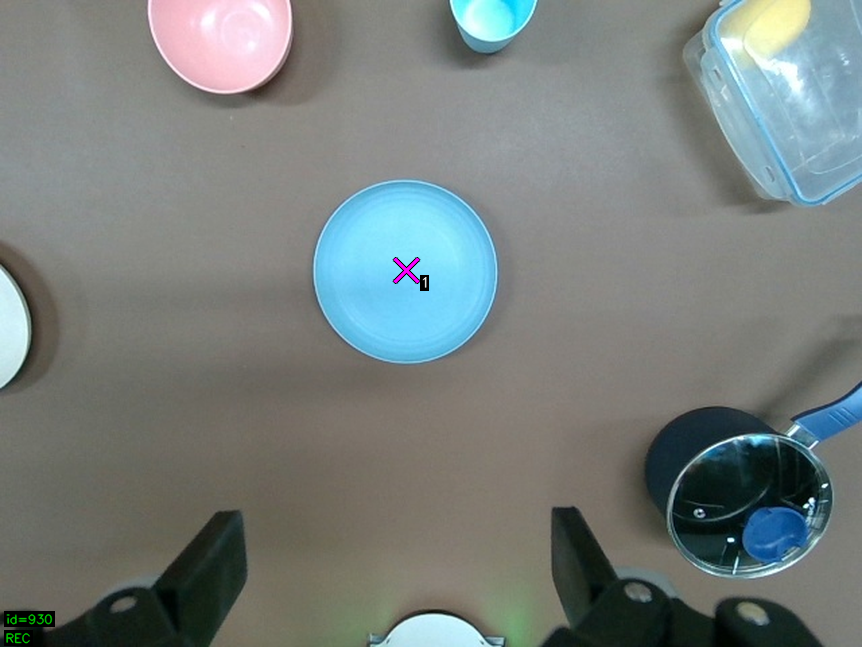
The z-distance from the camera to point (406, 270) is 0.585 m.
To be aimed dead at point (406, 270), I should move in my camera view up.
